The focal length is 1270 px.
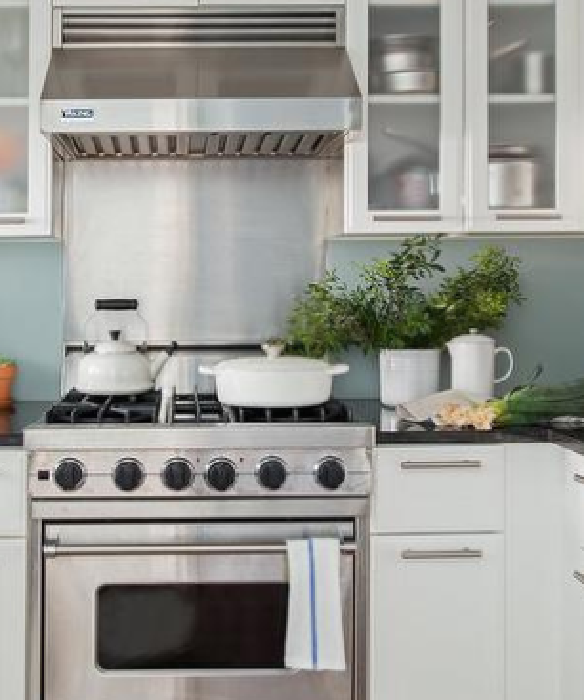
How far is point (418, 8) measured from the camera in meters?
3.37

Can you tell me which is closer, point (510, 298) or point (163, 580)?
point (163, 580)

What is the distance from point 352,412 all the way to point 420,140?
737mm

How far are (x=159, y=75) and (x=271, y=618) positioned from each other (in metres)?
1.39

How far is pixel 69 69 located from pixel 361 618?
5.10 ft

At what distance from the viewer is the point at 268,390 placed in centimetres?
301

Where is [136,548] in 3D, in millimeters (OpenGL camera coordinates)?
(-359, -458, -2906)

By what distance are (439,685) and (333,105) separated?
55.7 inches

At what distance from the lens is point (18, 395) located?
3634mm

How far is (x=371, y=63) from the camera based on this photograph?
335 cm

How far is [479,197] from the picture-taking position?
132 inches

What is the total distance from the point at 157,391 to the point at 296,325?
433 mm

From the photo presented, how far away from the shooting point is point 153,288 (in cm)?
364

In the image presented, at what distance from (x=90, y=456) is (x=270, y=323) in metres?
0.93

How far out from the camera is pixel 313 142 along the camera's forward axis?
3.49 m

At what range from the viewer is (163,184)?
3.64 m

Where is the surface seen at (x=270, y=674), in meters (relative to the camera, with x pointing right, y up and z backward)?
(-0.05, -0.76, -2.96)

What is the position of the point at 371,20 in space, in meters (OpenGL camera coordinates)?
(0.20, 0.85, -3.36)

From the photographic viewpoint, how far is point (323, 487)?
2926 mm
